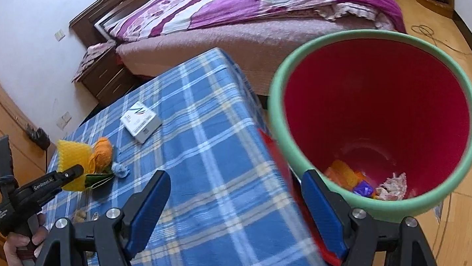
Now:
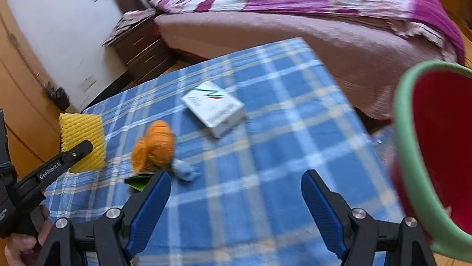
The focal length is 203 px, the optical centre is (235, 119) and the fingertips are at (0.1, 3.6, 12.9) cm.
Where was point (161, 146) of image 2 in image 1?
[101, 154]
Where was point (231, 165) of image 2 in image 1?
[149, 161]
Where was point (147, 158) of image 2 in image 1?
[95, 165]
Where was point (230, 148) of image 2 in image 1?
[149, 149]
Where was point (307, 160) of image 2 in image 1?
[199, 148]
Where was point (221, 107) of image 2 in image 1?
[142, 120]
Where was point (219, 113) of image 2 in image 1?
[141, 124]
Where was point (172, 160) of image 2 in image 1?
[111, 163]
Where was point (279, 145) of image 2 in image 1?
[180, 140]
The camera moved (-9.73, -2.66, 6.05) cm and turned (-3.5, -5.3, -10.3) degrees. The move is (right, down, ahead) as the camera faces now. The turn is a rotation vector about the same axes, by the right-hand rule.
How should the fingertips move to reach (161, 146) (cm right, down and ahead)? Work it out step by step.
In image 1: (101, 154)
Lens distortion: too large to triangulate
Depth ≈ 20.4 cm
Right of the camera ≈ -7.8 cm
Down from the camera ≈ 2.9 cm
From the fingertips = (right, down, depth) - fingertips = (-7.8, 2.9, 20.4) - (0.1, 3.6, 12.9) = (-7.9, -0.7, 7.5) cm
Between the fingers? no
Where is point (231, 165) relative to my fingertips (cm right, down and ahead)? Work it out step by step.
In image 1: (149, 161)
Lens distortion: too large to triangulate
Depth ≈ 21.0 cm
Right of the camera = (x - centre x) × depth / focal length = (231 - 235) × 21.0 / 203 = -0.4 cm
Down from the camera = (y - centre y) × depth / focal length = (165 - 119) × 21.0 / 203 = 4.8 cm
From the fingertips = (right, down, depth) - fingertips = (-0.4, 4.8, 21.0) - (0.1, 3.6, 12.9) = (-0.5, 1.2, 8.1) cm
Between the fingers? no
